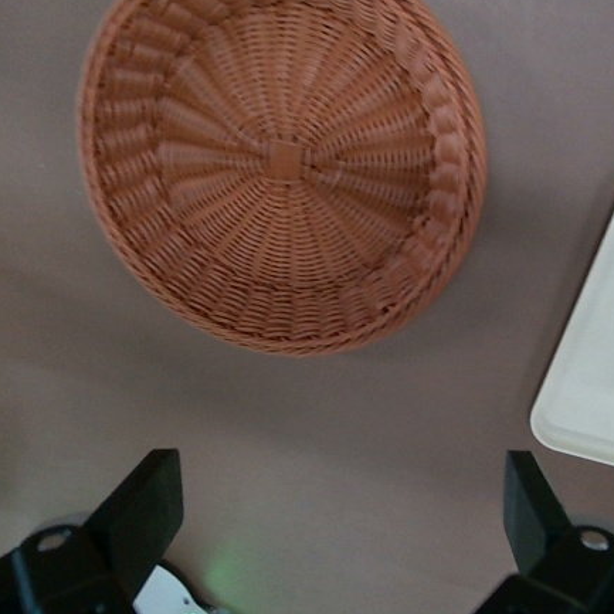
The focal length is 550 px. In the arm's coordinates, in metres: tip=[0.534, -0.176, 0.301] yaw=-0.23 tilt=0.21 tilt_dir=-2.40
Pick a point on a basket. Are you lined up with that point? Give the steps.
Basket: pixel (281, 136)
Spot straight below the gripper: (412, 231)
Error right in the picture: about -0.101 m
Error up in the picture: about 0.070 m
Picture right, in the arm's axes = (cos(yaw), sin(yaw)) = (cos(-0.23), sin(-0.23)) = (0.974, -0.228)
Picture up, in the arm's axes = (-sin(yaw), cos(yaw)) = (0.228, 0.974)
Move = error right * picture right + error up * picture up = -0.101 * (0.974, -0.228) + 0.070 * (0.228, 0.974) = (-0.082, 0.091) m
New position = tip + move = (0.534, -0.176) + (-0.082, 0.091) = (0.452, -0.085) m
Length of the move = sqrt((-0.082)^2 + 0.091^2) = 0.122 m
Lined up (within 0.02 m)? 0.122 >= 0.02, so no
